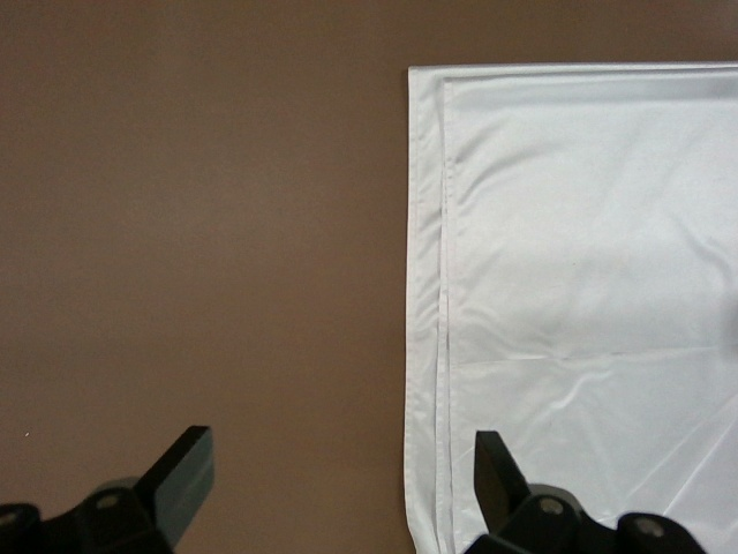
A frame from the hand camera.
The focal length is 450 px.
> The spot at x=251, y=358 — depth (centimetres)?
59
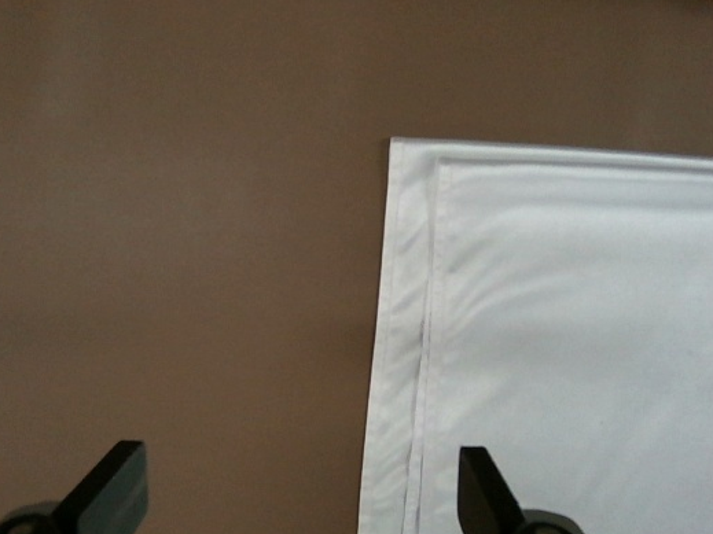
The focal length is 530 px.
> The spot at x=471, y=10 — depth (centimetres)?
46
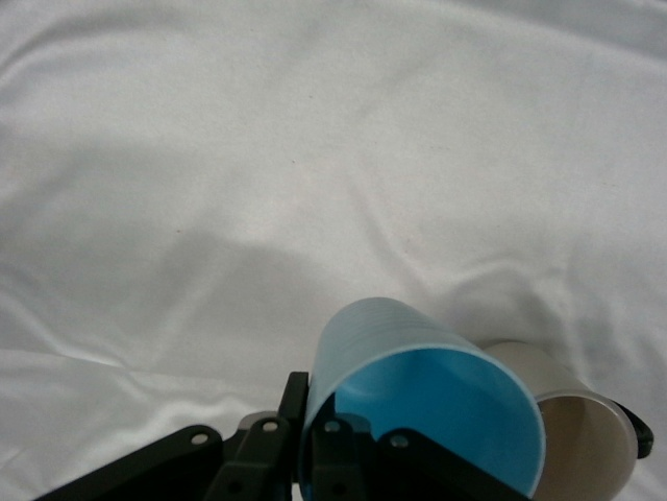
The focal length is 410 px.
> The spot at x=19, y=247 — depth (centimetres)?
31
